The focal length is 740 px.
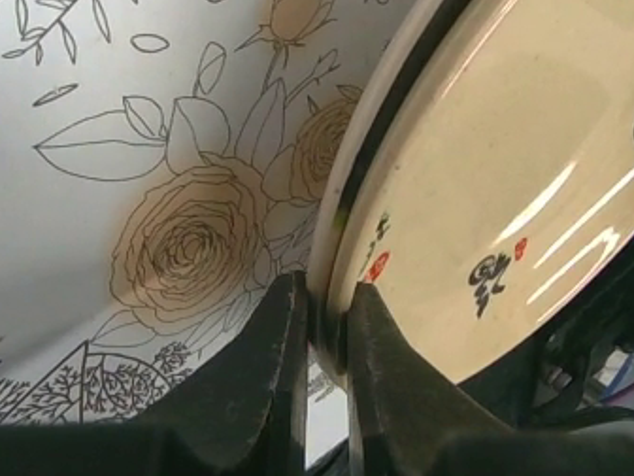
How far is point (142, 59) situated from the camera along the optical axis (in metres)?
0.130

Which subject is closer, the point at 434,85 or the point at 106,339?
the point at 434,85

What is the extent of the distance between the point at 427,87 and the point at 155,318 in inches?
3.31

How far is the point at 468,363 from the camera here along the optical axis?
8.10 inches

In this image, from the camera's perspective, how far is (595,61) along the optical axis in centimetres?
17.8

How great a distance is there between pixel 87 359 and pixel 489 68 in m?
0.102

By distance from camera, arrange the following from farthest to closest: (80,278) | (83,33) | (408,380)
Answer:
(80,278)
(83,33)
(408,380)

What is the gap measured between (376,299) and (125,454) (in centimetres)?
9.2

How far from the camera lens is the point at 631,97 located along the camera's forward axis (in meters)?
0.197

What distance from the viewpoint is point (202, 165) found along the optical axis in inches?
5.94

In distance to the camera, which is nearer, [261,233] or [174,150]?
[174,150]

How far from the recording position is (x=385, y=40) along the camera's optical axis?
0.557ft

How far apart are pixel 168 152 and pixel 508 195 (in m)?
0.093

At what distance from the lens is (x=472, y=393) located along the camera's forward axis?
308mm

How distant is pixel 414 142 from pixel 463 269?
91mm

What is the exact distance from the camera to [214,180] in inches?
6.09

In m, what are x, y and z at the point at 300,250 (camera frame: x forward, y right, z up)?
(0.186, -0.004, -0.003)

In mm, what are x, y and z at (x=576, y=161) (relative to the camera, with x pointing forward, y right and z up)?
(204, 72, 21)

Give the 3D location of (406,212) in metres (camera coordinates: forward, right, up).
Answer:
(0.162, 0.020, 0.006)

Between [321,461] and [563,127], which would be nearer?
[563,127]

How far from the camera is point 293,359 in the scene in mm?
105

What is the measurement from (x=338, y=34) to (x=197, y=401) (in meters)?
0.098

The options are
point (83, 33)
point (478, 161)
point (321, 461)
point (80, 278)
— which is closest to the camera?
point (83, 33)
